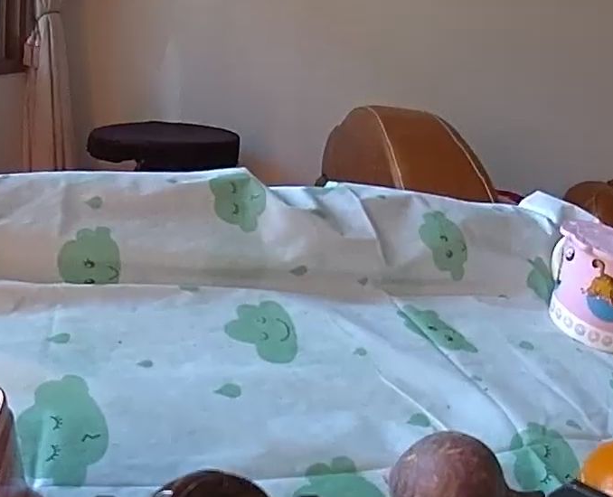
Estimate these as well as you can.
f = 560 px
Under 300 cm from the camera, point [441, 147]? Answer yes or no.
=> Yes.
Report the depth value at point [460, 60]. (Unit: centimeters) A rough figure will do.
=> 239 cm.
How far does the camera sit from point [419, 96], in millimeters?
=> 2440 mm.
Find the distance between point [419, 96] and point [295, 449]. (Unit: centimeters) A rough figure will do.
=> 241 cm.
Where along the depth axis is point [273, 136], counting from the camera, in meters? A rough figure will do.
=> 2.50 m.
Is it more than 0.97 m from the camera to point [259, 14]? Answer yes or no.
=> Yes.
